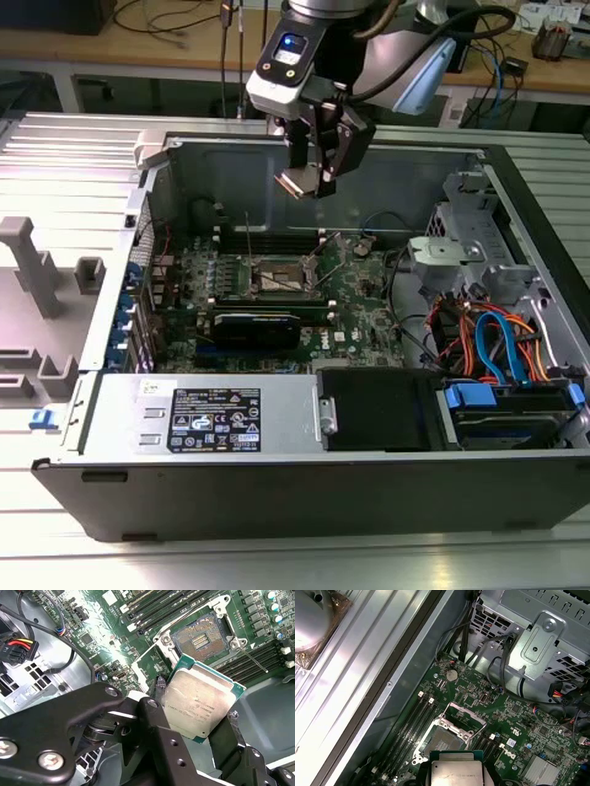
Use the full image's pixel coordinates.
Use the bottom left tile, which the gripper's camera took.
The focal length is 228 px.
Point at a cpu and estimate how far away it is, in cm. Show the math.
Location: (197, 701)
Opposite edges: (166, 684), (223, 716)
Size in the image = √((223 − 166)² + (716 − 684)²) = 65 px
Real size ≈ 4.3 cm
Depth = focal length × real size / size in the image = 228 × 4.3 / 65 = 15.1 cm
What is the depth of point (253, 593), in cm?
25.5
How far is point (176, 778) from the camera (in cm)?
7.3
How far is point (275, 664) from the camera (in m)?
0.30
